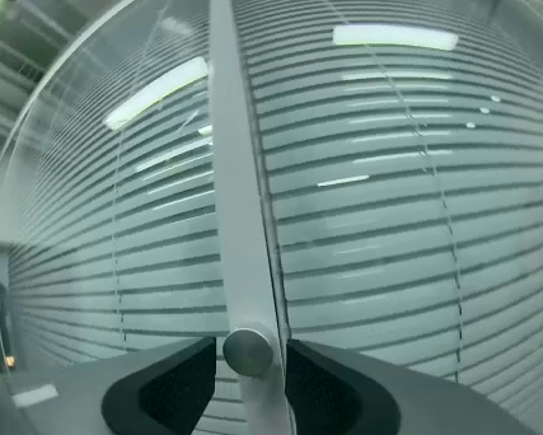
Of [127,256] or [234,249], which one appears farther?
[127,256]

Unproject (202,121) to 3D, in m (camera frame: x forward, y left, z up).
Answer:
(0.193, 0.071, 0.105)

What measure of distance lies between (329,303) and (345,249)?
0.135 ft

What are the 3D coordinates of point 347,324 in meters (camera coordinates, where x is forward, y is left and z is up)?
(0.122, -0.058, -0.077)

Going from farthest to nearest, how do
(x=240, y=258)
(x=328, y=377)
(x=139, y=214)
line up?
1. (x=139, y=214)
2. (x=240, y=258)
3. (x=328, y=377)

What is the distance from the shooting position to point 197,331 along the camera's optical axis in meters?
0.141

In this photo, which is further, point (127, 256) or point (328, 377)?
point (127, 256)

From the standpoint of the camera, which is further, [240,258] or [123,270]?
[123,270]

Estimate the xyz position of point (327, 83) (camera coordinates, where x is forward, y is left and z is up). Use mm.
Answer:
(173, -55, 132)

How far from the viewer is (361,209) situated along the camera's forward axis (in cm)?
14.2

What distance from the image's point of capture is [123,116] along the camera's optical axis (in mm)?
232

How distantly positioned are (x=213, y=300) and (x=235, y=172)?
0.105m

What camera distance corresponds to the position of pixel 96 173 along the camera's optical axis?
217mm

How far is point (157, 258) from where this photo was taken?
0.543 feet

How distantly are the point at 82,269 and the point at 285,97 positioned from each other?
0.327 metres

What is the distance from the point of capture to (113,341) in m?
0.152

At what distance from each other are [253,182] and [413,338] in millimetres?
167

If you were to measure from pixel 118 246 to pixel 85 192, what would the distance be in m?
0.129

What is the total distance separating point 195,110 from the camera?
19.9 centimetres

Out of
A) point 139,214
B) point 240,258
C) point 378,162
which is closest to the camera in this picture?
point 240,258

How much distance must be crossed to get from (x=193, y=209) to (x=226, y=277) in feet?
0.276

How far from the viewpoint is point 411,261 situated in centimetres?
12.5

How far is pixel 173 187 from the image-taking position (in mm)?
180
